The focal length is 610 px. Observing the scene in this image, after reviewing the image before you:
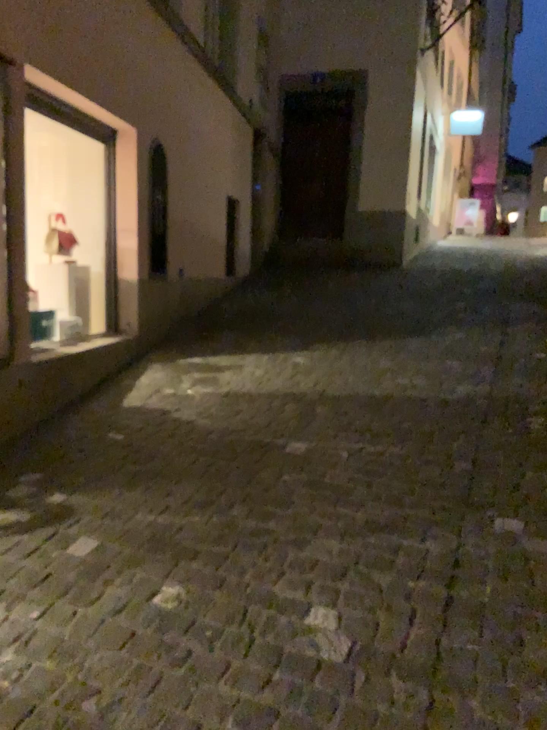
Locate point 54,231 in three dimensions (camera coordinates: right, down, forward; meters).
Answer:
(-1.55, -0.90, 4.38)

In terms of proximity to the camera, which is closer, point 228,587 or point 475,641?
point 475,641

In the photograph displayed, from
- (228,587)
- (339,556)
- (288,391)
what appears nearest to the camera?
(228,587)

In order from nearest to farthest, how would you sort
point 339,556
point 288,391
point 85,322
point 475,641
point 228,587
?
point 475,641
point 228,587
point 339,556
point 288,391
point 85,322

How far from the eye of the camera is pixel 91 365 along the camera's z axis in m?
3.88

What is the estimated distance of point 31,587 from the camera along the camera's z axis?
194cm

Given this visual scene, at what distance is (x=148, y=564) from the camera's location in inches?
81.2

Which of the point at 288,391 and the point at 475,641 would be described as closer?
the point at 475,641

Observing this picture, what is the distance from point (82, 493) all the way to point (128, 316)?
2.35 m

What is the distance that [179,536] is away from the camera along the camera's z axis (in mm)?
2236

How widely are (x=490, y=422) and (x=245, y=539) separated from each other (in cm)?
170

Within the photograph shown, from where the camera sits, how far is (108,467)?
2.76 meters

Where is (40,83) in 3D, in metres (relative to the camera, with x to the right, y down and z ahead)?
(-1.25, -1.48, 3.31)

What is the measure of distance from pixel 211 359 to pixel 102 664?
2939 mm

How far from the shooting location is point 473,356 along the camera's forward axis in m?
4.55

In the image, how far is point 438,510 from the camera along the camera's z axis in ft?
7.99

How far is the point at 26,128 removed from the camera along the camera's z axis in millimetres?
4230

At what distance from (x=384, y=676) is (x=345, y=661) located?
0.11 m

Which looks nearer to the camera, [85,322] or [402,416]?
[402,416]

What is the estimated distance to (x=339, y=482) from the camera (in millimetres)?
2664

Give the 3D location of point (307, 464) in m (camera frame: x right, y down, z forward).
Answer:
(0.16, 0.50, 2.82)

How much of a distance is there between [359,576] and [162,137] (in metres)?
3.92

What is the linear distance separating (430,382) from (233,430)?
1463 mm
